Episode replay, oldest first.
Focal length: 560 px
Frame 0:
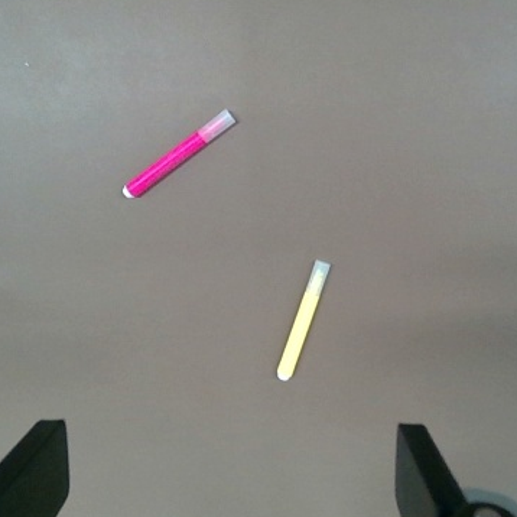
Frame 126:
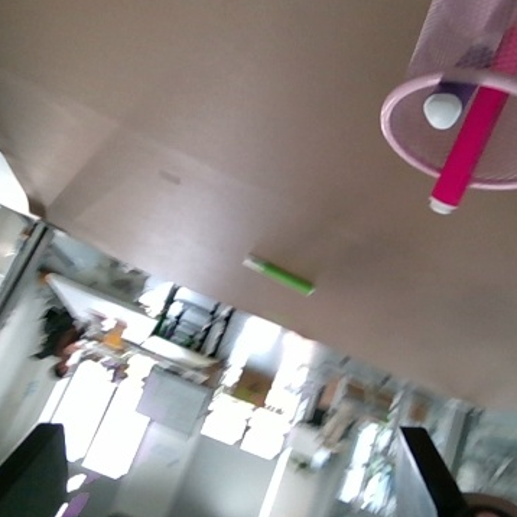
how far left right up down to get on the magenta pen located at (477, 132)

4.3 inches right and 3.8 inches up should do it.

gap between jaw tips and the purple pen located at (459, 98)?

6.5 inches, roughly.

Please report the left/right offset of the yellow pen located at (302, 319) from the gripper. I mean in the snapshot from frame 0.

Should be 1.7 inches right.

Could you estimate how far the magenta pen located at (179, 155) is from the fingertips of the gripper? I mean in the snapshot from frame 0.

Looks like 16.7 inches.

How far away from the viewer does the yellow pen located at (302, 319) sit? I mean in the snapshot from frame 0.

I'd estimate 22.7 inches.

